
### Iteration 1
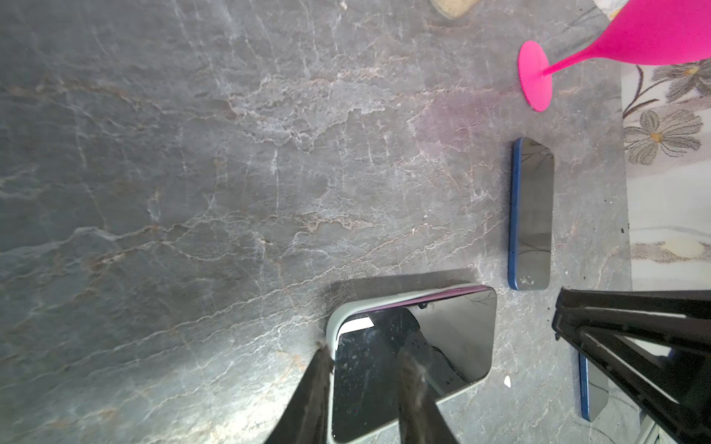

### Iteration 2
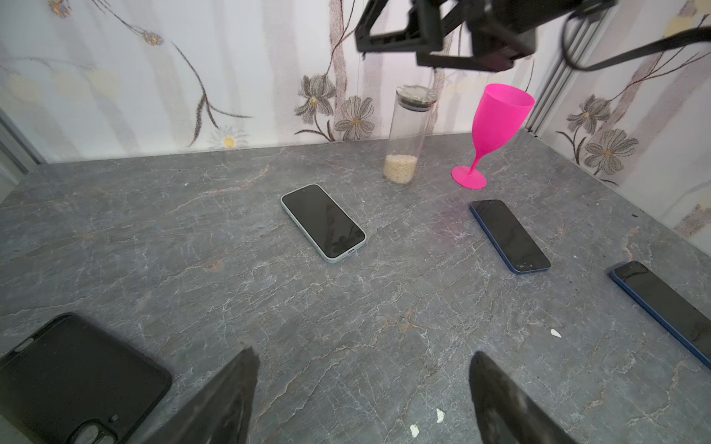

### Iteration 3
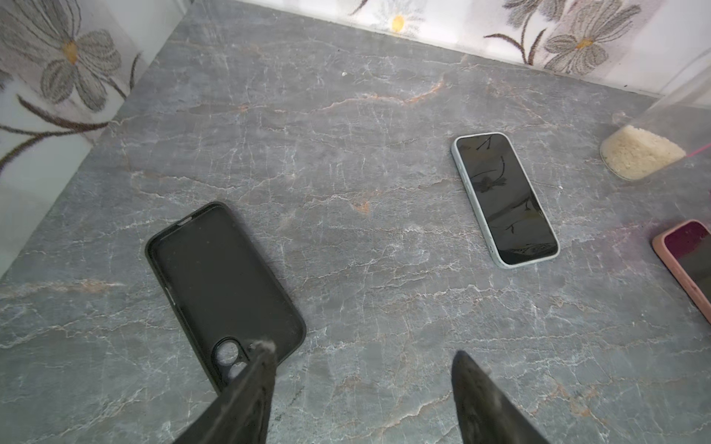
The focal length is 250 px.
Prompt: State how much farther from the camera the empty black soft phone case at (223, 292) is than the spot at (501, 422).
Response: 15.0cm.

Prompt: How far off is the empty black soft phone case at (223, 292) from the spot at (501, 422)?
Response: 21.6cm.

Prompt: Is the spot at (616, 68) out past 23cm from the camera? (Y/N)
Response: Y.

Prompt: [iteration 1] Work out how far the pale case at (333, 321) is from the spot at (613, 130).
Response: 58.1cm.

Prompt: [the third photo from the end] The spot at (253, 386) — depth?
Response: 12.4cm.

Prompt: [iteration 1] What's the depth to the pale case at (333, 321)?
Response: 14.0cm.

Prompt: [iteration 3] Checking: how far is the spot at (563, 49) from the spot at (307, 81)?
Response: 40.4cm.

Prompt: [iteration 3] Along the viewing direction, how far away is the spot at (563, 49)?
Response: 39.2cm.

